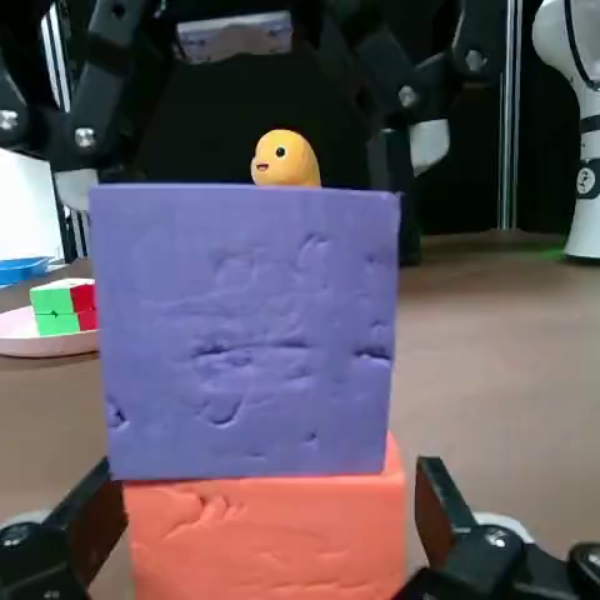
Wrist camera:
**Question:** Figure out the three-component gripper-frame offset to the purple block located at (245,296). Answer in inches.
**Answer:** Left: 0.1 in, up: 2.3 in, back: 1.9 in

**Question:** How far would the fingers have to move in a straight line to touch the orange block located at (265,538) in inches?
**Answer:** 1.8 in

